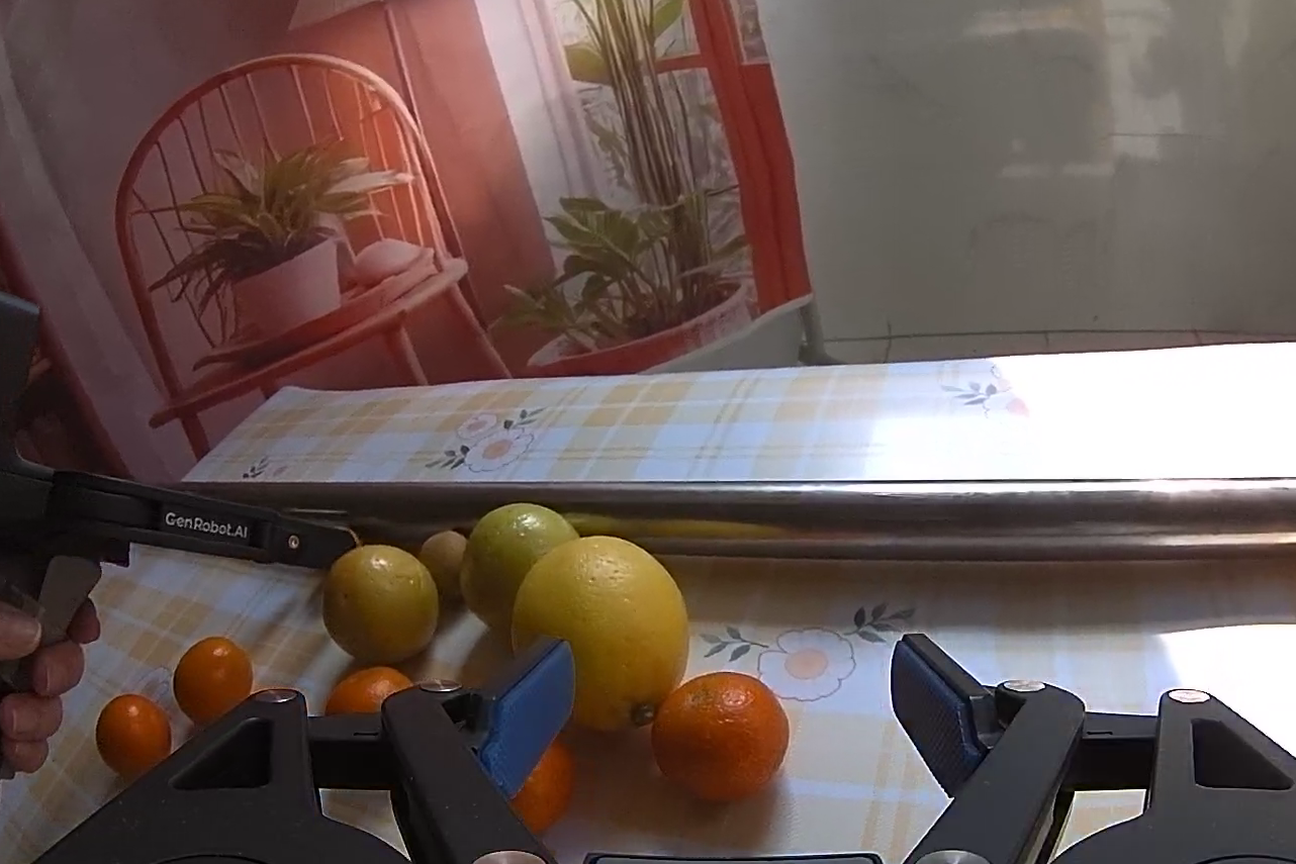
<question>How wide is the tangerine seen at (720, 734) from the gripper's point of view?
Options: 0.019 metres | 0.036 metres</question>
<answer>0.036 metres</answer>
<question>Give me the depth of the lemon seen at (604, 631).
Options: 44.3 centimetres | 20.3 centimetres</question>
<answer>20.3 centimetres</answer>
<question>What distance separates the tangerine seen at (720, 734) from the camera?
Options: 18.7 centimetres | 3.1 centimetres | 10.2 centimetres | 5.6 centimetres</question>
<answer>18.7 centimetres</answer>
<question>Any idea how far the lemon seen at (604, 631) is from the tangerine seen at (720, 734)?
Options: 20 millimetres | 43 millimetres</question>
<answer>43 millimetres</answer>
